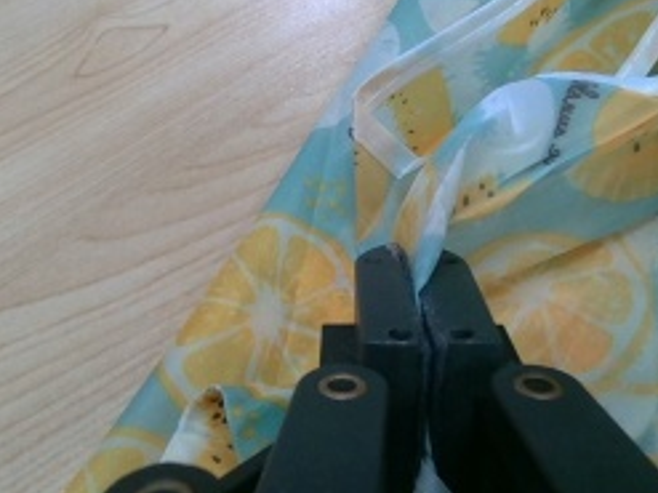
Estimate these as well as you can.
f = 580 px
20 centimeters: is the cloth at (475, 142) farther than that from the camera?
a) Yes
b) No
b) No

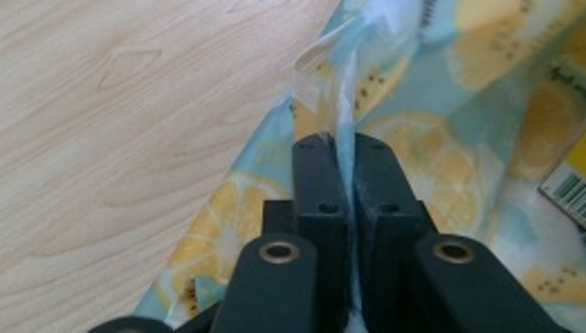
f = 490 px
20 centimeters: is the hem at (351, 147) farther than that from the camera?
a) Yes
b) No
b) No

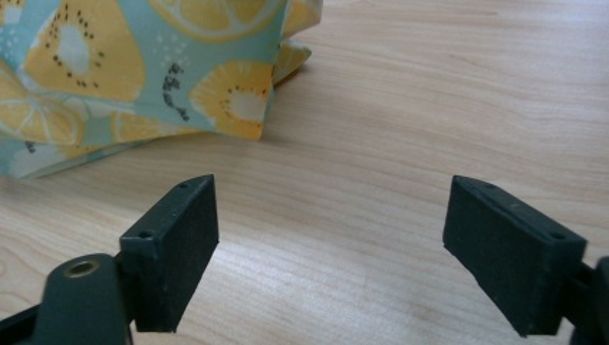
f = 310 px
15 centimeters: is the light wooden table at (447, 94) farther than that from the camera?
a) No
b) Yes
b) Yes

